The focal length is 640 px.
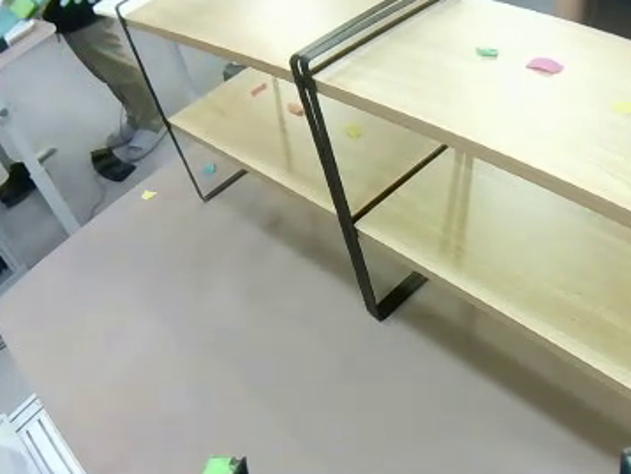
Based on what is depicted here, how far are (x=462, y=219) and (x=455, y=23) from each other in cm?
19.7

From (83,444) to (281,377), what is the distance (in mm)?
278

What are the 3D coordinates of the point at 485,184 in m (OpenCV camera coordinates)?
(0.180, -0.059, 0.664)

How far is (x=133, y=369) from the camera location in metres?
0.824

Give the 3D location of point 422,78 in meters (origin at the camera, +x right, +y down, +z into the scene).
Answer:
(0.084, -0.131, 0.506)

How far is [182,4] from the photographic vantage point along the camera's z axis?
0.785 metres

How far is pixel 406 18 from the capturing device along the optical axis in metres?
0.586

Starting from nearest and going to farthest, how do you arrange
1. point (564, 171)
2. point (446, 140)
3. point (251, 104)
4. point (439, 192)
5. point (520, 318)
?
point (564, 171)
point (446, 140)
point (520, 318)
point (439, 192)
point (251, 104)

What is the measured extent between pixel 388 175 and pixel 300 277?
0.215 meters

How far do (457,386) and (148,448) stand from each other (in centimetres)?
37.6

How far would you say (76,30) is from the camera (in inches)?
89.43

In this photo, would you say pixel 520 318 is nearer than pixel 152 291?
Yes

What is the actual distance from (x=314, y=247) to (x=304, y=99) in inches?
13.75

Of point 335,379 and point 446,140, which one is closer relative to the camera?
point 446,140

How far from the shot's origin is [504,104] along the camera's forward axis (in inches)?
17.88

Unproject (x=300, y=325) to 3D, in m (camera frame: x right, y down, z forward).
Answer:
(-0.020, 0.110, 0.801)

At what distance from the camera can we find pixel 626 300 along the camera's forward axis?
513mm

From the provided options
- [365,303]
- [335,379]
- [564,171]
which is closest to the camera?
[564,171]

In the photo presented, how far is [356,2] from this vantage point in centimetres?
64.7

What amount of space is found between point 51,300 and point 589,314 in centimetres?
80.7

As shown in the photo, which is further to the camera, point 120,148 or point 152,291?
point 120,148

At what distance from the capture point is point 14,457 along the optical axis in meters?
0.913

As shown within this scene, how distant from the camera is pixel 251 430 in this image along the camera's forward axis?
0.708m
